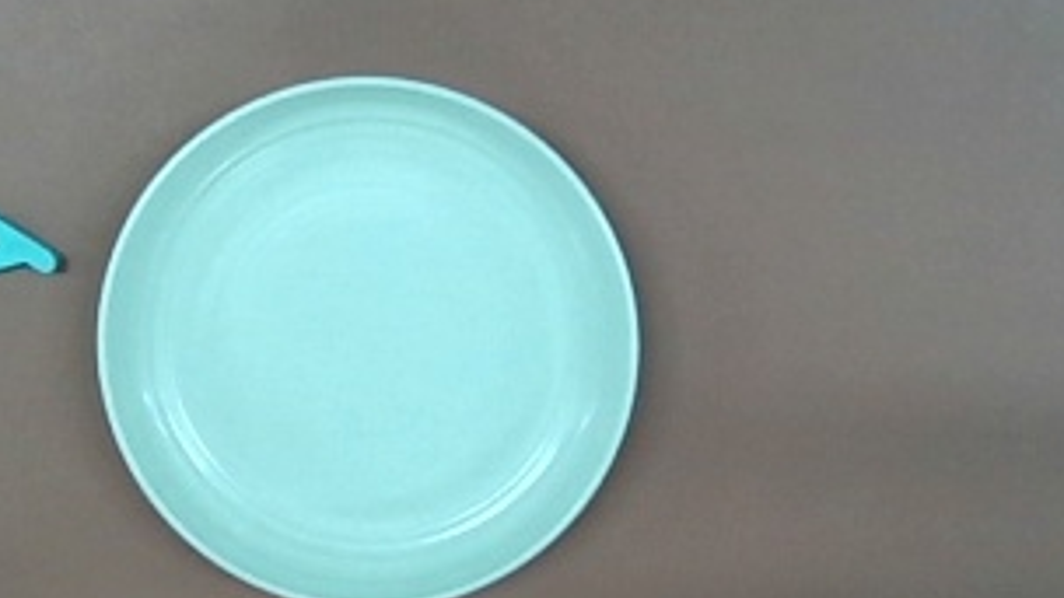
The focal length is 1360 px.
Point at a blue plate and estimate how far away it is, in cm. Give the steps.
Location: (369, 309)
Edge pixels: (177, 154), (556, 533)
Size in pixels = √((556 − 177)² + (533 − 154)²) = 536 px
Actual size ≈ 19.8 cm
Distance = focal length × actual size ÷ size in pixels = 1360 × 19.8 ÷ 536 = 50.2 cm
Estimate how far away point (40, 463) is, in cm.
53.5
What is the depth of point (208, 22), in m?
0.50
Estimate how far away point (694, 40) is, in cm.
49.8
